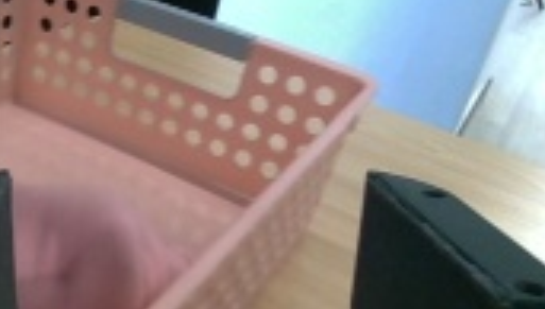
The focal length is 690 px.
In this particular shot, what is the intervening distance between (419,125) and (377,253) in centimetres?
43.0

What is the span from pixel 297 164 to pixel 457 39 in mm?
1572

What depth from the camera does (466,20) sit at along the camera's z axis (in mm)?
1709

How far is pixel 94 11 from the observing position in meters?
0.37

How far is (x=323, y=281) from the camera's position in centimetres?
32.9

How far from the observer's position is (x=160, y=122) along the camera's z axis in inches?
14.57

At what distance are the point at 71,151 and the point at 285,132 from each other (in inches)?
4.51

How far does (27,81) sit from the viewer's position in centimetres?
38.9

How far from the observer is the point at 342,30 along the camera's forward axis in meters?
1.80

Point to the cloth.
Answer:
(68, 250)

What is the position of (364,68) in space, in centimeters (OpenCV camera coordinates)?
(21.6, -21.3, 182.4)

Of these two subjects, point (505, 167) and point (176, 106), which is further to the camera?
point (505, 167)

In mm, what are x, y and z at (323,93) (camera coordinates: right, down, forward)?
(21, -28, 337)

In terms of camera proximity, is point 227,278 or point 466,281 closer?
point 466,281

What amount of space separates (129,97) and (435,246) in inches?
12.01

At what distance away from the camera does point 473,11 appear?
5.563 feet

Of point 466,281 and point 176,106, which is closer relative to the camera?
point 466,281

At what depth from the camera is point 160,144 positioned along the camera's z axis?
1.226 ft
